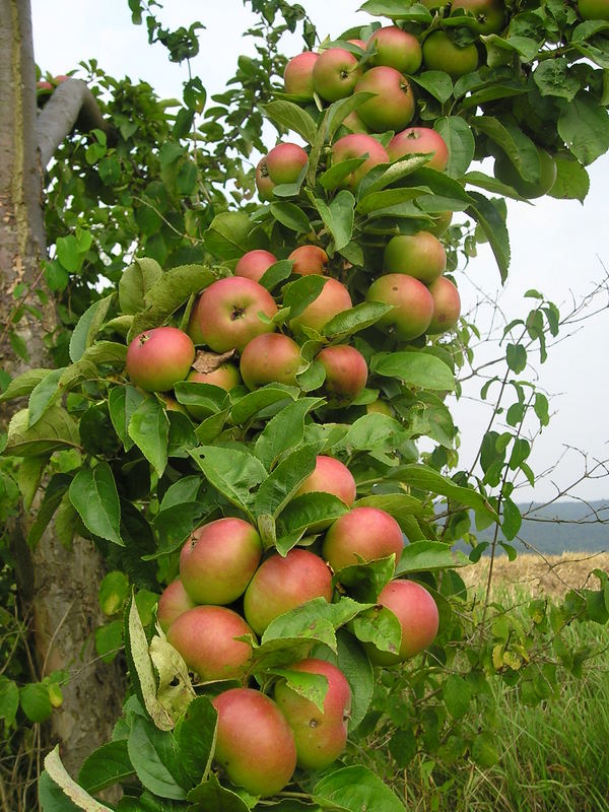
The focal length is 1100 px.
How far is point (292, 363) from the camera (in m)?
0.84
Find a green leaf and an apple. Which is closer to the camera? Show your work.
Green leaf: at (414, 369), depth ~ 90.4 cm
Apple: at (314, 721), depth ~ 69.4 cm
Compare the depths: 69.4 < 90.4
Closer to the camera: apple
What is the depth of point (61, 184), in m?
1.86
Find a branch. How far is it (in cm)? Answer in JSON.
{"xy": [67, 117], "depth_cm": 166.2}
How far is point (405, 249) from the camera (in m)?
0.93
